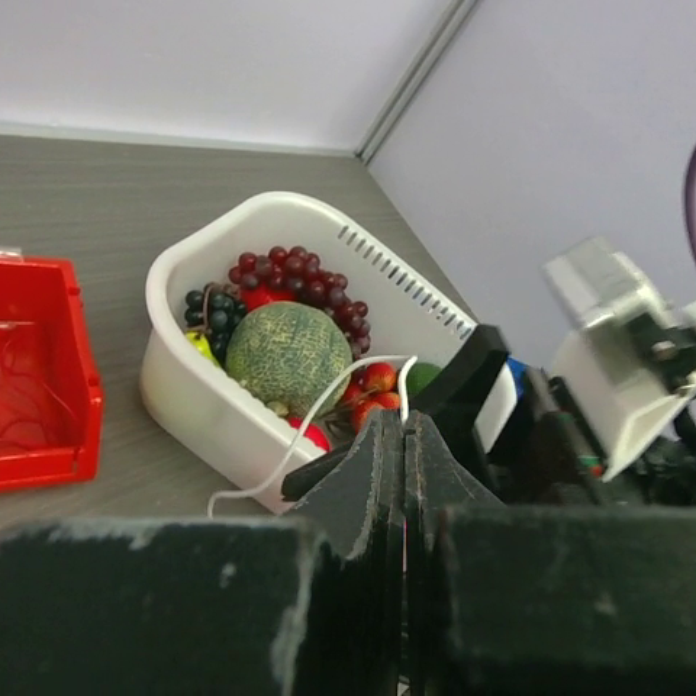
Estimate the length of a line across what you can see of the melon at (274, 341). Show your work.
Actual span ≈ 10.1 cm
Edge pixels: (245, 316), (325, 387)
Span in the image = sqrt((325 - 245)^2 + (387 - 316)^2) = 107 px
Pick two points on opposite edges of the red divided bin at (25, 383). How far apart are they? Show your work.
Actual span ≈ 18.0 cm
Edge pixels: (26, 258), (26, 486)
Span in the image = 486 - 258 = 228 px
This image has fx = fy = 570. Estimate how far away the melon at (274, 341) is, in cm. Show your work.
Depth = focal length * actual span / span in the image = 570 * 10.1 / 107 = 53.8 cm
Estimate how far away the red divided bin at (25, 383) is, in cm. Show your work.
Depth = focal length * actual span / span in the image = 570 * 18.0 / 228 = 45.0 cm
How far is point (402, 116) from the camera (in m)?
1.005
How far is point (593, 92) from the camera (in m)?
0.795
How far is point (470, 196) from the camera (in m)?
0.951
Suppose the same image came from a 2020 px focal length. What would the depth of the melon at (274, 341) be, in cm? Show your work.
Depth = focal length * actual span / span in the image = 2020 * 10.1 / 107 = 190.7 cm
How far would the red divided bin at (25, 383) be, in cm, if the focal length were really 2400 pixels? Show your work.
Depth = focal length * actual span / span in the image = 2400 * 18.0 / 228 = 189.5 cm
